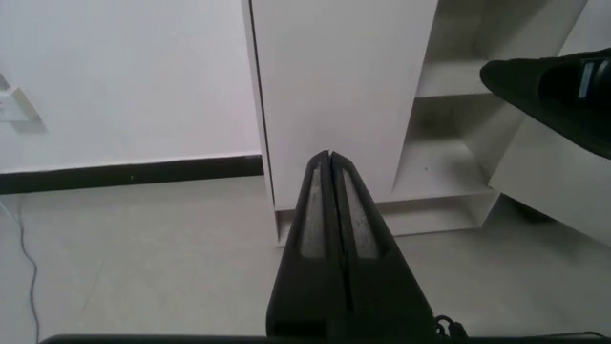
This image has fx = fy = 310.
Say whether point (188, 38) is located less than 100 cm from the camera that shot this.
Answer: yep
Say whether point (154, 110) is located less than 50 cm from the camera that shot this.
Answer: nope
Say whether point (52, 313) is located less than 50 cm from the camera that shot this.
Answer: nope
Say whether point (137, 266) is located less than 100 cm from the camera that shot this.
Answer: yep
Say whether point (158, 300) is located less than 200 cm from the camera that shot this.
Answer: yep
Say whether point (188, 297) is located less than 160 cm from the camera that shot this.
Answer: yep
